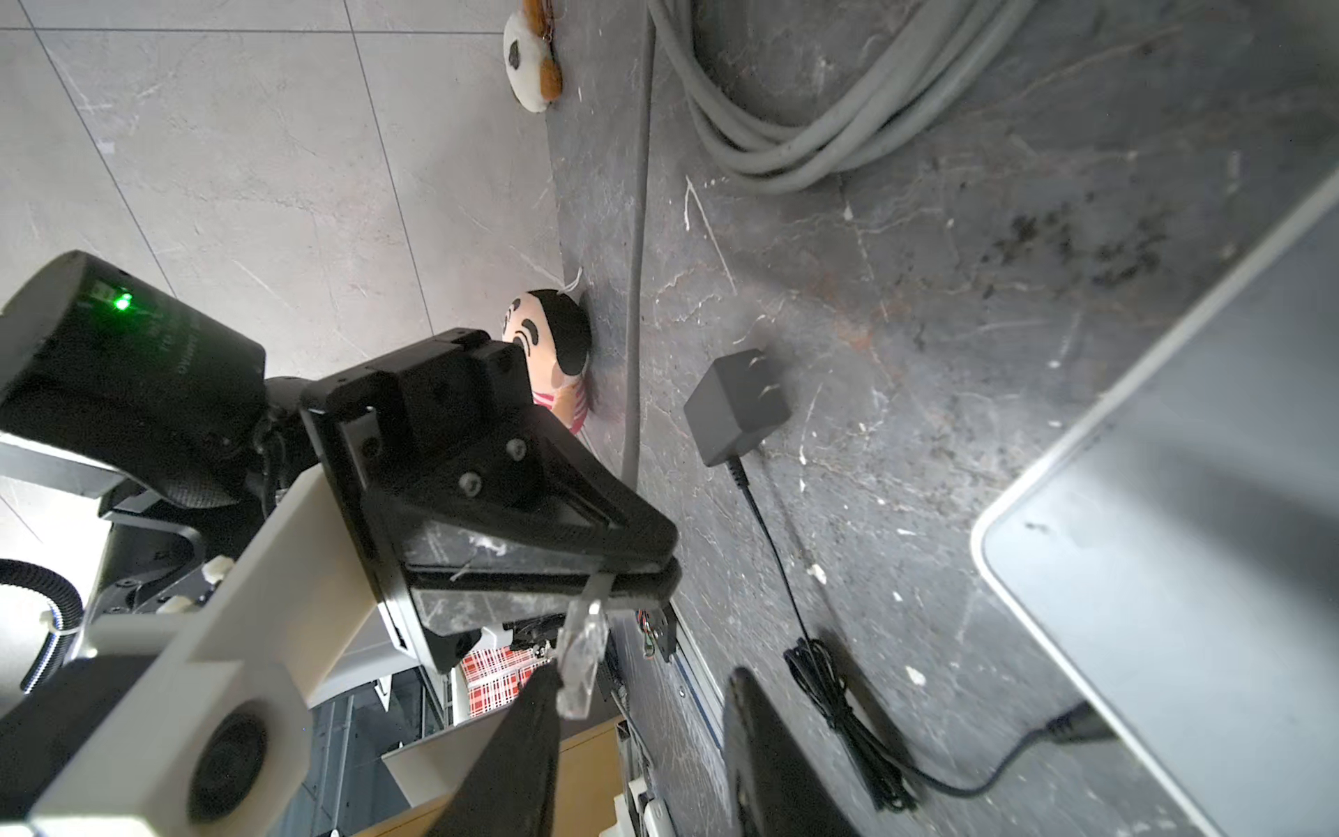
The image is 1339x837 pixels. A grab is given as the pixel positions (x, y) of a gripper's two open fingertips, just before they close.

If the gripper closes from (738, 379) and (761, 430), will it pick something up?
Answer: No

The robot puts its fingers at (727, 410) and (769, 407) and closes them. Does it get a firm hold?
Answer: No

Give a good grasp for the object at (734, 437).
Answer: [[722, 339], [779, 477]]

